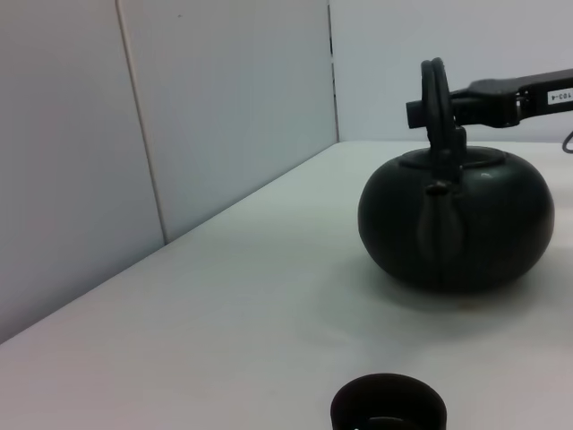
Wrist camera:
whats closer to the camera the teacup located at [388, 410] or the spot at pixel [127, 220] the teacup located at [388, 410]
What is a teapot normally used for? Brewing and pouring tea.
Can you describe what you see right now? A dark, rounded teapot stands on a white surface beside pale panels, with a black arm-like device at its handle and a small dark cup in the foreground.
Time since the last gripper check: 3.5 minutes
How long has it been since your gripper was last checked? It has been 3.5 minutes since my gripper was last checked.
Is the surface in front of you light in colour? Yes, it's whitish.
